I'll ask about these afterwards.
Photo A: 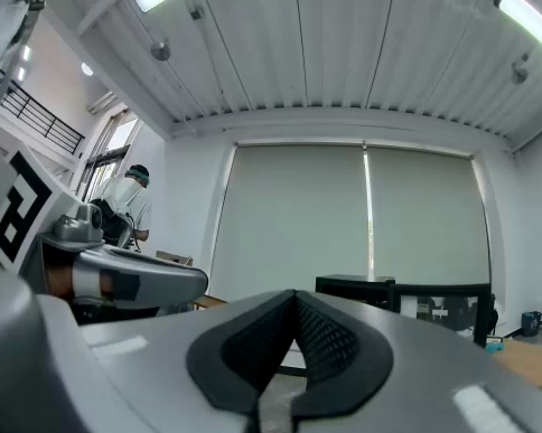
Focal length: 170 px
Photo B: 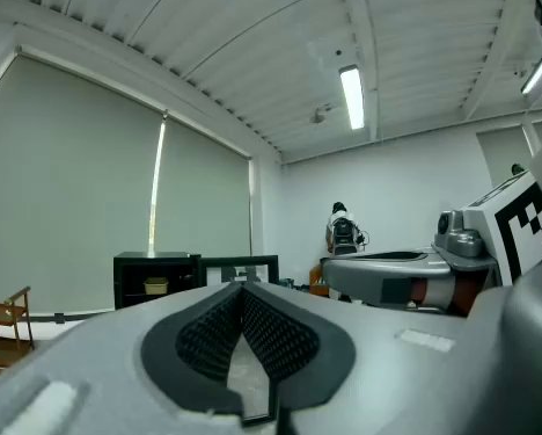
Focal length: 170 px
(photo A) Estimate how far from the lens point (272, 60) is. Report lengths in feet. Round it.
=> 4 feet.
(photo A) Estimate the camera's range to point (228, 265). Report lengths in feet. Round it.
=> 6 feet.
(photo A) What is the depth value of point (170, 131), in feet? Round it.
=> 7 feet.
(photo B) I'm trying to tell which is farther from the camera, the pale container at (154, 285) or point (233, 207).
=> Point (233, 207).
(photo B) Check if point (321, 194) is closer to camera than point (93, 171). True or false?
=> False.
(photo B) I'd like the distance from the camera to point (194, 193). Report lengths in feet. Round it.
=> 6 feet.
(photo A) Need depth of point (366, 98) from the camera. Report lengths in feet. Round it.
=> 5 feet.
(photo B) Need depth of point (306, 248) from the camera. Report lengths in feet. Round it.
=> 12 feet.
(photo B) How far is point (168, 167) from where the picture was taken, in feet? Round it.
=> 5 feet.
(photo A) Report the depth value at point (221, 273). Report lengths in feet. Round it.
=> 6 feet.
